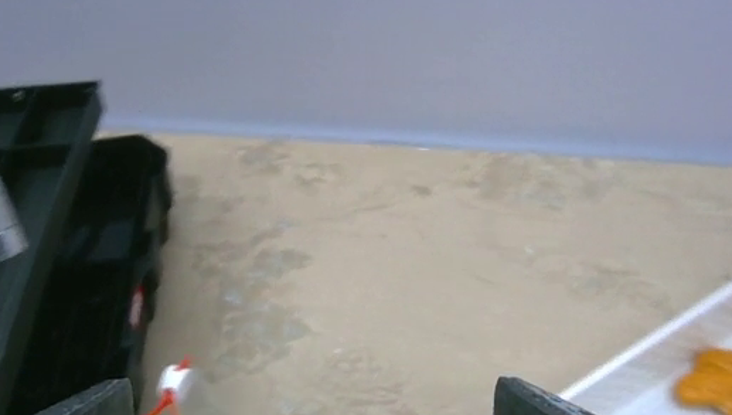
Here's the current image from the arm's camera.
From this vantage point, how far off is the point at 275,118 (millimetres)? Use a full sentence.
The z-distance from the camera to the point at 275,118 is 770mm.
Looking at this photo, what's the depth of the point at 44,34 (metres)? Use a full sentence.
The z-distance from the camera to the point at 44,34 is 0.738m.
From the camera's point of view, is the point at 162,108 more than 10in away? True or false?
True
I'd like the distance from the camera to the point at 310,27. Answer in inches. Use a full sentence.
The z-distance from the camera to the point at 310,27 is 26.4in.
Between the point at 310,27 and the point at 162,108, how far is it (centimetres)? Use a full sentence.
In the real scene, the point at 162,108 and the point at 310,27 are separated by 24.8cm, point to point.
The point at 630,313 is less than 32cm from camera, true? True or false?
False
